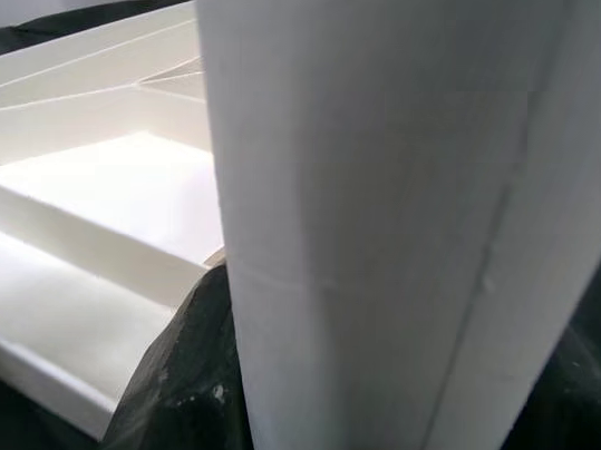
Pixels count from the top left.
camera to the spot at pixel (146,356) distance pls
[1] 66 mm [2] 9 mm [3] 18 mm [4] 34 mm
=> [1]
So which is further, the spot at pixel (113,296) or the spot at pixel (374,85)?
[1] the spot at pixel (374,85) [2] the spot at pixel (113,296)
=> [2]
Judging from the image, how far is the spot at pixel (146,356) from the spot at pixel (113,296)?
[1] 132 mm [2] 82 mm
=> [1]
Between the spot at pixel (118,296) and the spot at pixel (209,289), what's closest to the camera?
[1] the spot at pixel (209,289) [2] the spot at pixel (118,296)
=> [1]
